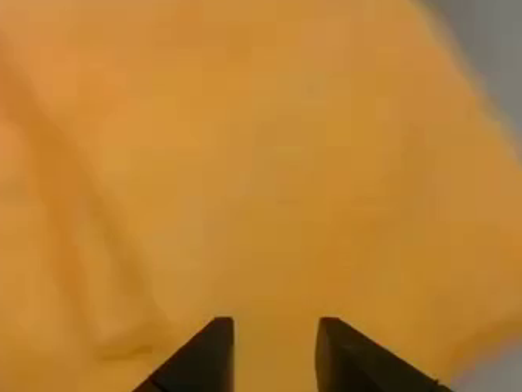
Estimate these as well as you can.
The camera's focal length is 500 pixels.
What's the depth of the orange towel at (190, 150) in this frame? Reply in plain English.

Looks like 6.1 inches.

Relative to the gripper's current aim, how far over and up or down is the orange towel? Reply in plain English.

0.9 inches left and 1.3 inches up to line up with the orange towel.

